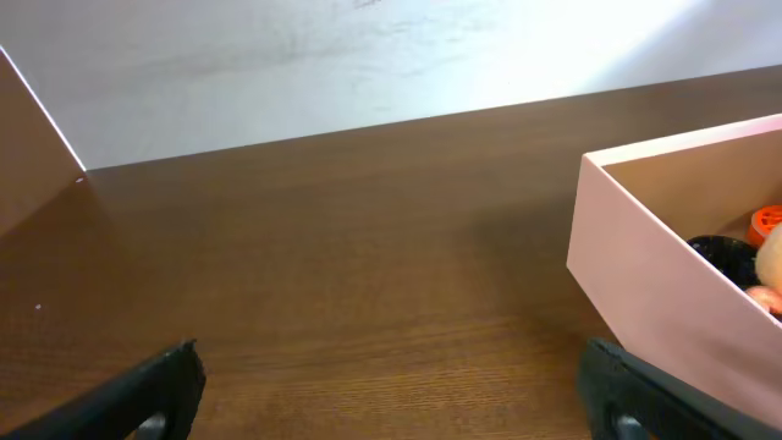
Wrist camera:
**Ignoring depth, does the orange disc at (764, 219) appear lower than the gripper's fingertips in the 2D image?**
no

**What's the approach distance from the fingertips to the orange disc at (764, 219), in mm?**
198

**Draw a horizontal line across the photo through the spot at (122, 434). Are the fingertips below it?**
no

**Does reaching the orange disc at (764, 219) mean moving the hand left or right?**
right

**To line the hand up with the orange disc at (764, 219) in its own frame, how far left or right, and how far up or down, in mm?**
right by 281, then down by 57

